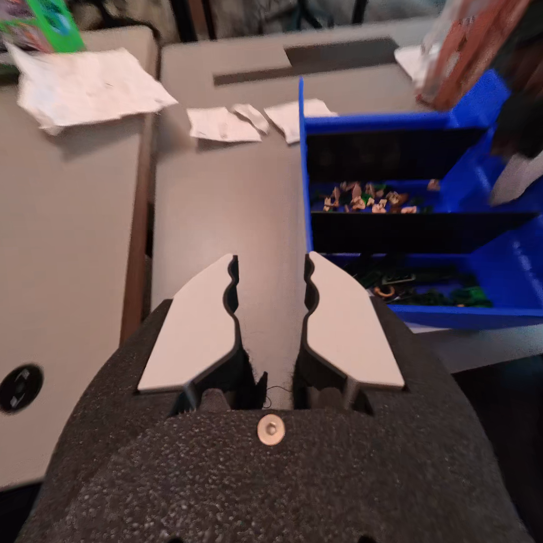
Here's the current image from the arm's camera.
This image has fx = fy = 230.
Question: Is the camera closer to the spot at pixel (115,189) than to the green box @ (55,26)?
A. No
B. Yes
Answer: B.

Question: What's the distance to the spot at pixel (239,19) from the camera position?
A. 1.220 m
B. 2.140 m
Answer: B.

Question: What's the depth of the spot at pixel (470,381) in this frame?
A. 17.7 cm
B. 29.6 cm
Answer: B.

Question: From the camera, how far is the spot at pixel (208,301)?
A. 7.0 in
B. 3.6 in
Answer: B.

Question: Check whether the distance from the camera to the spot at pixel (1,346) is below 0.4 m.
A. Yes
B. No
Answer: A.

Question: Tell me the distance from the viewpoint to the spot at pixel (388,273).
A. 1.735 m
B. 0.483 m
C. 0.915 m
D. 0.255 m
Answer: D.

